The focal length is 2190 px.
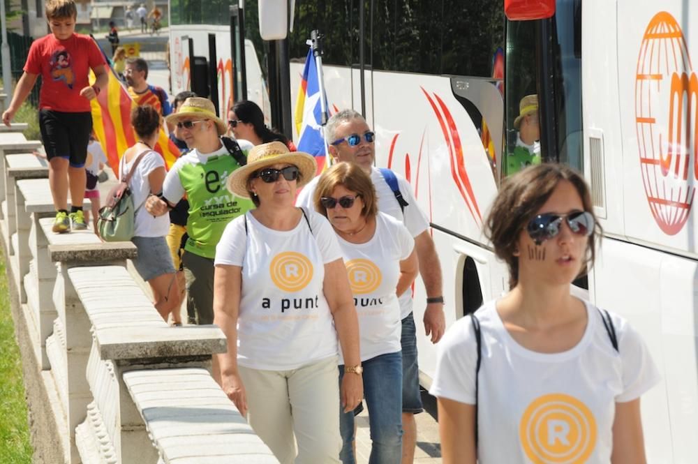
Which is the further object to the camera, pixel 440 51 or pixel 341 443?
pixel 440 51

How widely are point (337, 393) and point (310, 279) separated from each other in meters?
0.55

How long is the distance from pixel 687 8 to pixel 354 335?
2016 mm

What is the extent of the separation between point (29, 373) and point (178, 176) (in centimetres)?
439

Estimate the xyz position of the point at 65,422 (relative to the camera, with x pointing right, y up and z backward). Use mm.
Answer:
(-1425, -957, -11025)

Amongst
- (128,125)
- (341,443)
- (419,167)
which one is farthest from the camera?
(128,125)

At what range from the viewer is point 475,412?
510cm

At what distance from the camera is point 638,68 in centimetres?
807

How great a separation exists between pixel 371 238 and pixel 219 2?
14.7 metres

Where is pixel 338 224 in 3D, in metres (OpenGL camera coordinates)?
(-0.05, 0.03, -9.15)

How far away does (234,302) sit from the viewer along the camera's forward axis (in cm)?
832

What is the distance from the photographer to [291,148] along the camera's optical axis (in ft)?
46.7

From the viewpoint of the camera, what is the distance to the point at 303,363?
27.7 ft

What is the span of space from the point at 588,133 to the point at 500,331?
3882 millimetres

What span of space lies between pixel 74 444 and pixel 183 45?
18.0m

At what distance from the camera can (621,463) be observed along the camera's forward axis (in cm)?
514

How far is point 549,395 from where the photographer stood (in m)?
5.00

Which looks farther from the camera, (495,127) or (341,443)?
(495,127)

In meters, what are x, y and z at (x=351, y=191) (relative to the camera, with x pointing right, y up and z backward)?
(0.01, 0.17, -9.10)

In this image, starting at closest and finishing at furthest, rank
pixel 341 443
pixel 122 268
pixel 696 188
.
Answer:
pixel 696 188 < pixel 341 443 < pixel 122 268

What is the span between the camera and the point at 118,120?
1953 centimetres

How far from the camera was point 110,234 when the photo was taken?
13.5 m

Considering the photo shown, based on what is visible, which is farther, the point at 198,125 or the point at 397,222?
the point at 198,125
